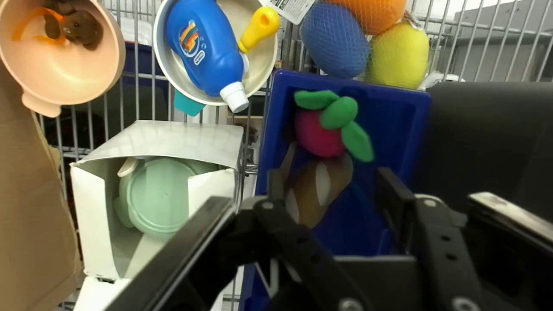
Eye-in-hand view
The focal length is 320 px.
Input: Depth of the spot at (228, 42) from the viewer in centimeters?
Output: 31.3 centimeters.
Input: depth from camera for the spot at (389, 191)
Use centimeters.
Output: 14.6 centimeters.
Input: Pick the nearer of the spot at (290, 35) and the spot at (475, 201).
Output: The spot at (475, 201).
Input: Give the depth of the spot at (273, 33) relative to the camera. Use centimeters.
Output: 31.0 centimeters.
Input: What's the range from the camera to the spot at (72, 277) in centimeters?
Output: 44.5 centimeters.
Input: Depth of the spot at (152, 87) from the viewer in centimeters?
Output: 38.8 centimeters.
